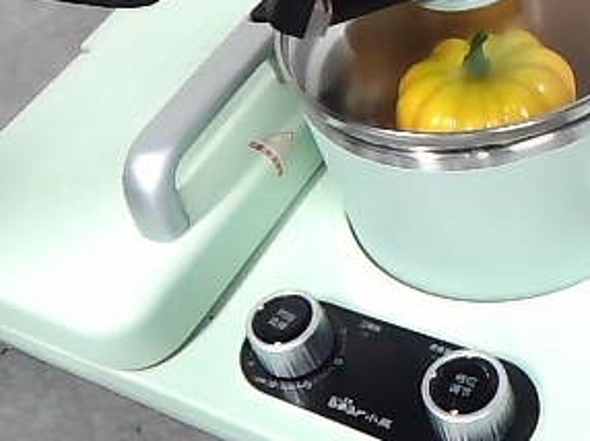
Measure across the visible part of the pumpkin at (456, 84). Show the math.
Real size ≈ 7.8 cm
Edges: (394, 95), (571, 65)
Size in pixels = √((571 − 394)² + (95 − 65)²) = 180 px
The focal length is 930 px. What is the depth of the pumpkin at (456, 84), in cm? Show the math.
Depth = focal length × real size / size in pixels = 930 × 7.8 / 180 = 40.3 cm
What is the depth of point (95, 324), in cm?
39.7
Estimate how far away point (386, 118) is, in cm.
42.2
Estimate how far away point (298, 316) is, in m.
0.382
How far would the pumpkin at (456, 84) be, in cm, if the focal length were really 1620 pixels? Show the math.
Depth = focal length × real size / size in pixels = 1620 × 7.8 / 180 = 70.2 cm
